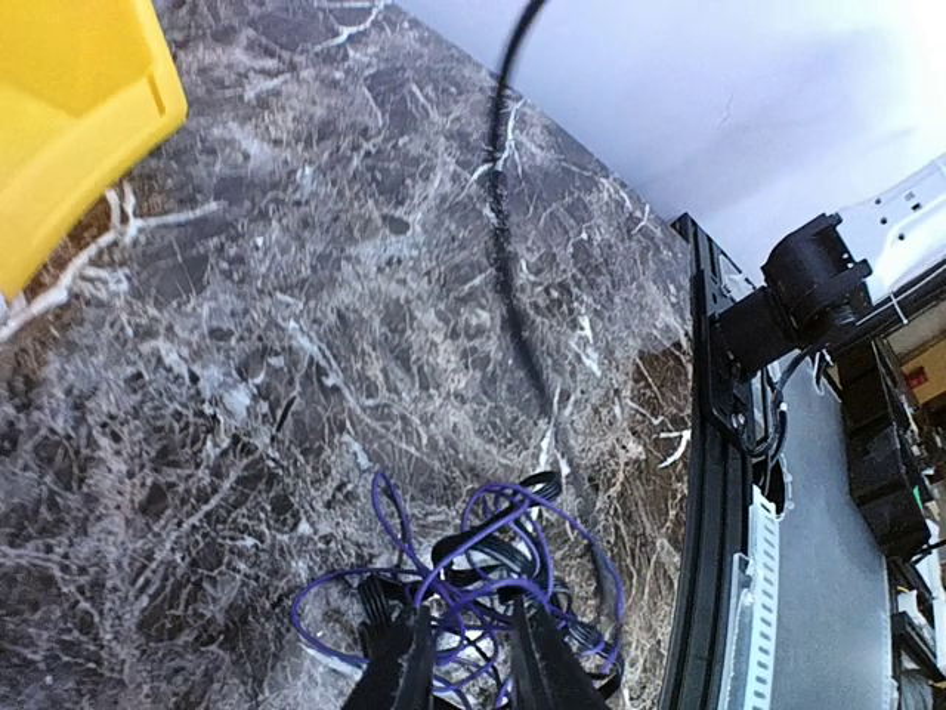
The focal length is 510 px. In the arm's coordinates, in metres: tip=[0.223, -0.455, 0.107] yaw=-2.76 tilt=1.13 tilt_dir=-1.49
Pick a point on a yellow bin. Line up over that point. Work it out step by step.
Yellow bin: at (90, 85)
Where the gripper would land: (340, 641)
Offset right in the image ≈ -0.170 m
Offset up in the image ≈ 0.187 m
Image right, in the arm's axes = (cos(yaw), sin(yaw)) = (cos(-2.76), sin(-2.76)) = (-0.928, -0.372)
Image up, in the arm's axes = (-sin(yaw), cos(yaw)) = (0.372, -0.928)
Move = offset right × image right + offset up × image up = -0.170 × (-0.928, -0.372) + 0.187 × (0.372, -0.928) = (0.227, -0.110) m
New position = tip + move = (0.223, -0.455) + (0.227, -0.110) = (0.450, -0.565) m
Distance to move = √(0.227² + (-0.110)²) = 0.252 m
Lined up before moving (within 0.02 m)? 0.252 ≥ 0.02, so no
